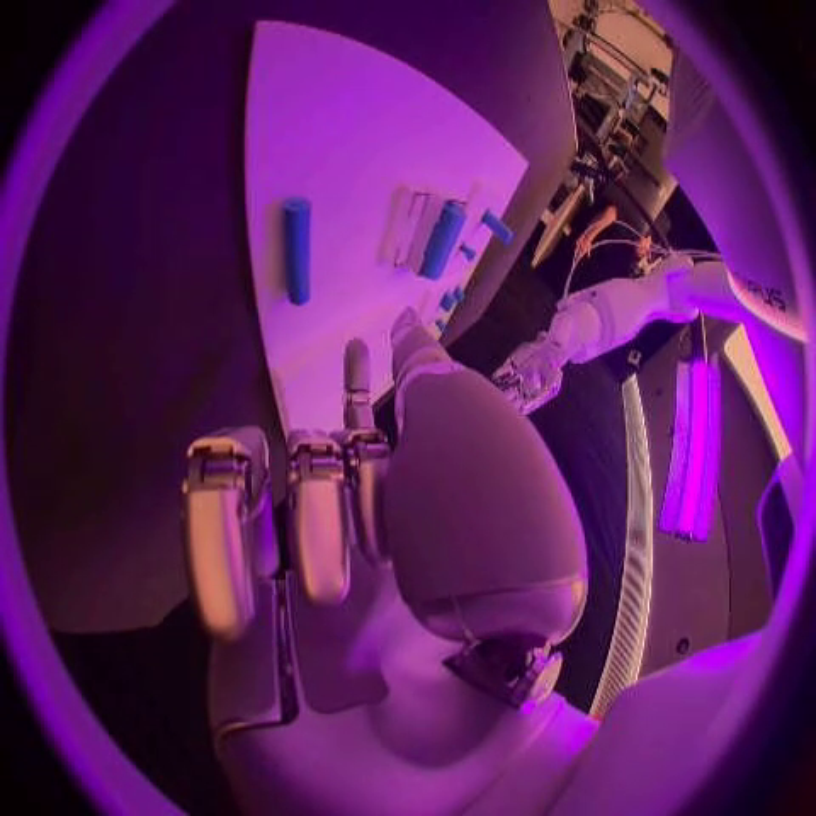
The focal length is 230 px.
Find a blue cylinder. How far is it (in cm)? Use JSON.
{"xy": [296, 211], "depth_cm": 8.4}
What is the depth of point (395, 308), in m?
0.25
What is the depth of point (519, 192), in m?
0.30
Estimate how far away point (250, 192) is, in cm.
7.3
